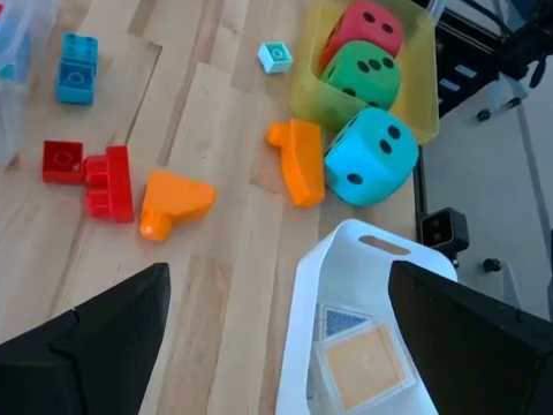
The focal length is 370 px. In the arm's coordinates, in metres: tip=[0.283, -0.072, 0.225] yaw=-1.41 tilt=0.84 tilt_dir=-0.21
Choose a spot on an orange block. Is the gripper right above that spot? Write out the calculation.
Orange block: pixel (180, 197)
Where the gripper would land: (157, 341)
Offset right in the picture ≈ 0.005 m
Offset up in the picture ≈ 0.121 m
Picture right, in the arm's axes = (cos(yaw), sin(yaw)) = (cos(-1.41), sin(-1.41)) = (0.160, -0.987)
Picture up, in the arm's axes = (-sin(yaw), cos(yaw)) = (0.987, 0.160)
Move = offset right × picture right + offset up × picture up = 0.005 × (0.160, -0.987) + 0.121 × (0.987, 0.160) = (0.120, 0.014) m
Goal = tip + move = (0.283, -0.072) + (0.120, 0.014) = (0.403, -0.058) m
Distance to move = √(0.120² + 0.014²) = 0.121 m
Lined up (within 0.02 m)? 0.121 ≥ 0.02, so no
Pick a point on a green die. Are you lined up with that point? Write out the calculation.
Green die: pixel (362, 73)
Where the gripper would land: (157, 341)
Offset right in the picture ≈ 0.190 m
Offset up in the picture ≈ 0.285 m
Picture right, in the arm's axes = (cos(yaw), sin(yaw)) = (cos(-1.41), sin(-1.41)) = (0.160, -0.987)
Picture up, in the arm's axes = (-sin(yaw), cos(yaw)) = (0.987, 0.160)
Move = offset right × picture right + offset up × picture up = 0.190 × (0.160, -0.987) + 0.285 × (0.987, 0.160) = (0.312, -0.142) m
Goal = tip + move = (0.283, -0.072) + (0.312, -0.142) = (0.595, -0.214) m
Distance to move = √(0.312² + (-0.142)²) = 0.343 m
Lined up (within 0.02 m)? 0.343 ≥ 0.02, so no
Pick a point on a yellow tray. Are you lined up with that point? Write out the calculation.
Yellow tray: pixel (323, 105)
Where the gripper would land: (157, 341)
Offset right in the picture ≈ 0.163 m
Offset up in the picture ≈ 0.264 m
Picture right, in the arm's axes = (cos(yaw), sin(yaw)) = (cos(-1.41), sin(-1.41)) = (0.160, -0.987)
Picture up, in the arm's axes = (-sin(yaw), cos(yaw)) = (0.987, 0.160)
Move = offset right × picture right + offset up × picture up = 0.163 × (0.160, -0.987) + 0.264 × (0.987, 0.160) = (0.287, -0.119) m
Goal = tip + move = (0.283, -0.072) + (0.287, -0.119) = (0.570, -0.191) m
Distance to move = √(0.287² + (-0.119)²) = 0.311 m
Lined up (within 0.02 m)? 0.311 ≥ 0.02, so no
